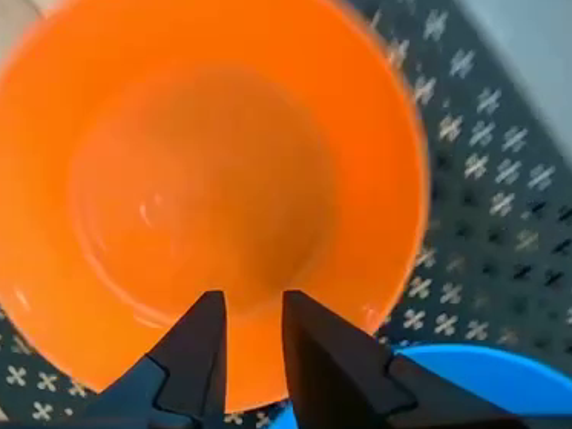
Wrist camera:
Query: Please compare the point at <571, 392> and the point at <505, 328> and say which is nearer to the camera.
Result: The point at <571, 392>.
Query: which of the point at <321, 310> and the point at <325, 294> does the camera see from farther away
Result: The point at <325, 294>.
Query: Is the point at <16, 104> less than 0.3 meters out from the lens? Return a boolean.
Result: True
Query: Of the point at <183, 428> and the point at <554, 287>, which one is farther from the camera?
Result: The point at <554, 287>.
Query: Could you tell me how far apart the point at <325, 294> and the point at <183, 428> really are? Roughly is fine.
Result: Around 0.09 meters.
